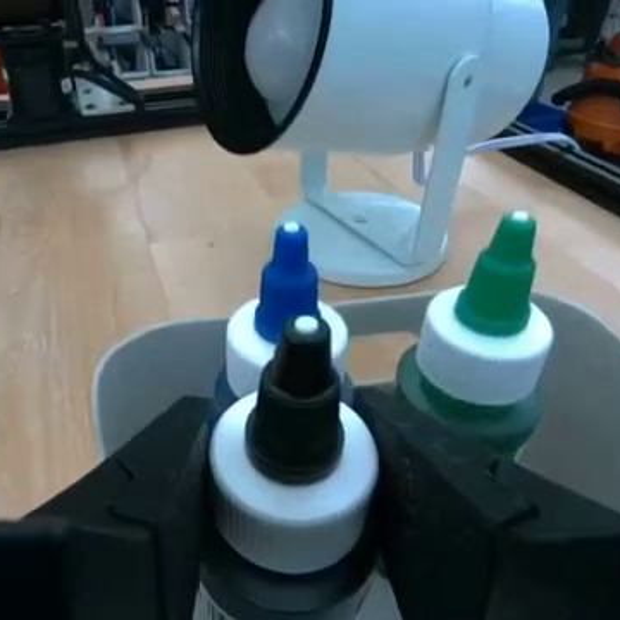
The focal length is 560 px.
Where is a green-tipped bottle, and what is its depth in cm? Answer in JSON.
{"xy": [474, 364], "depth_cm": 12.1}
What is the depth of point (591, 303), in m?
0.294
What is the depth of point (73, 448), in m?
0.228
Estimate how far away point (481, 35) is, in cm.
24.1
